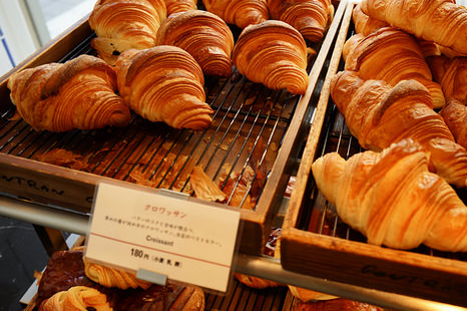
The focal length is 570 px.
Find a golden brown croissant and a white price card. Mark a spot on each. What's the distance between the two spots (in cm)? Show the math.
Golden brown croissant: pixel (402, 202), depth ~ 38.9 cm
White price card: pixel (163, 235), depth ~ 38.8 cm
Offset across the image ~ 16.3 cm
Depth offset = 38.9 - 38.8 = 0.1 cm
Distance = sqrt(offset across the image**2 + depth offset**2) = sqrt(16.3**2 + 0.1**2) = 16.3 cm
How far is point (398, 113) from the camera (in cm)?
45.7
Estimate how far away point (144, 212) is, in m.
0.395
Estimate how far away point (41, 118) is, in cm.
50.7
